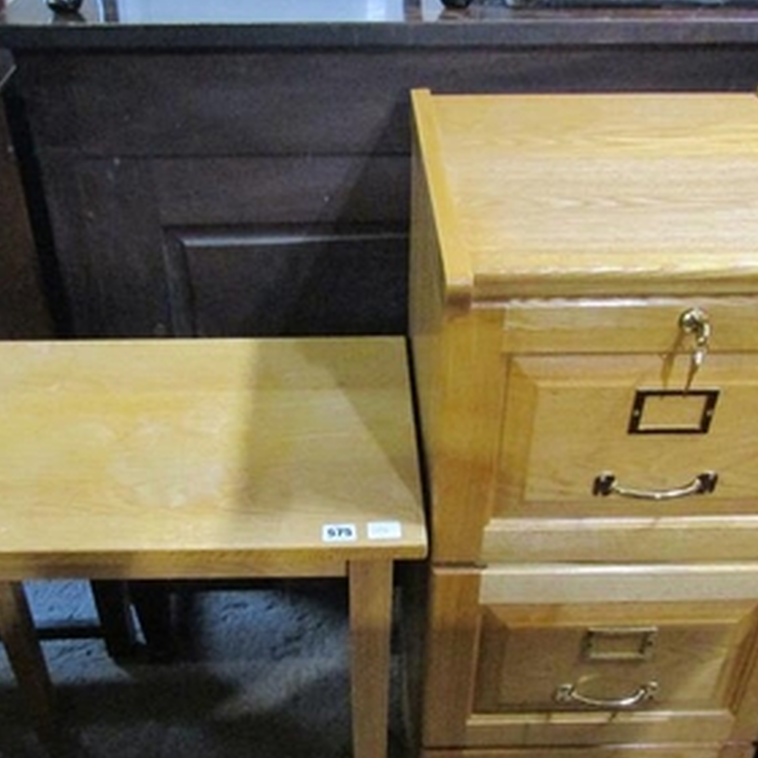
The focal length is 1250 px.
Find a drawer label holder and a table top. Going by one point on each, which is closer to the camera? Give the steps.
Drawer label holder: at (672, 412), depth ≈ 117.4 cm
Table top: at (120, 464), depth ≈ 136.3 cm
Compare the depths: 117.4 < 136.3
Closer to the camera: drawer label holder
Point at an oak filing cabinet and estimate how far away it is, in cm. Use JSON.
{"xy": [637, 464], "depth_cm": 121.4}
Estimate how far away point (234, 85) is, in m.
1.51
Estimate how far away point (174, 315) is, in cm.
171.0
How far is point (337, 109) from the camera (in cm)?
153.2
